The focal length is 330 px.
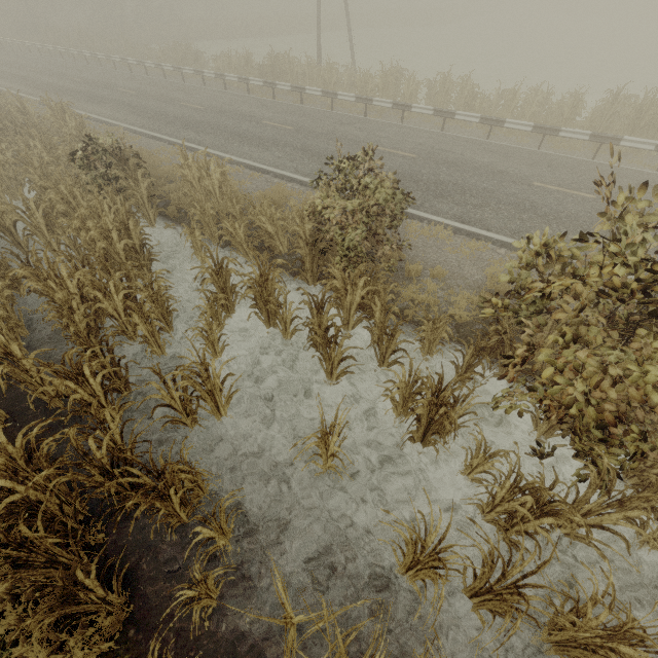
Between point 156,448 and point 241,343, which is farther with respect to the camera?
point 241,343

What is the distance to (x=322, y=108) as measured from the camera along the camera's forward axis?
57.4 feet

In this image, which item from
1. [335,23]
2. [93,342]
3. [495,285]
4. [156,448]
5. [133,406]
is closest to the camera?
[156,448]

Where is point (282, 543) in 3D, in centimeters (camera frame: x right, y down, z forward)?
(-63, 288, 442)

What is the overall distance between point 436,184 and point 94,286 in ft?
32.3

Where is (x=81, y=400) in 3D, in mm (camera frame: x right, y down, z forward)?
(-3723, 1076, 4953)

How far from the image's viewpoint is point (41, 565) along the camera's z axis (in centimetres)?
342

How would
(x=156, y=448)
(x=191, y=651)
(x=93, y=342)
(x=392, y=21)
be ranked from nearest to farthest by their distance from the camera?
(x=191, y=651)
(x=156, y=448)
(x=93, y=342)
(x=392, y=21)

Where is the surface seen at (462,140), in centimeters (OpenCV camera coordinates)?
(549, -778, 1357)

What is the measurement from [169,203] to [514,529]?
38.8 feet

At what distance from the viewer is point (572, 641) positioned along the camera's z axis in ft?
10.8

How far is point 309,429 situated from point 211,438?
1631 millimetres

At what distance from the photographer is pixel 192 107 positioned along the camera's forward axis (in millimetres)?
16844

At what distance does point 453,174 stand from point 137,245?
32.5ft

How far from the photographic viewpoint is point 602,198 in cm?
407

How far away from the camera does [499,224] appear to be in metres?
9.03

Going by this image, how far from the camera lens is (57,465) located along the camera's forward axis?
3.60m

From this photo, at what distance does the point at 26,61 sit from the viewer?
26.4m

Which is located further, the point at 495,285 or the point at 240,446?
the point at 495,285

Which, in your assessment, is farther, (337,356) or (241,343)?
(241,343)
